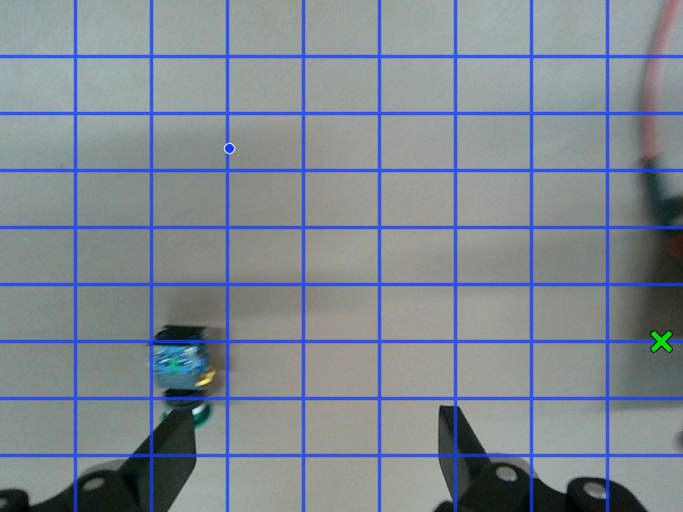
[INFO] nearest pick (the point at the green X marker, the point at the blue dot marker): The point at the blue dot marker.
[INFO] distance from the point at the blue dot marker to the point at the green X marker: 0.36 metres.
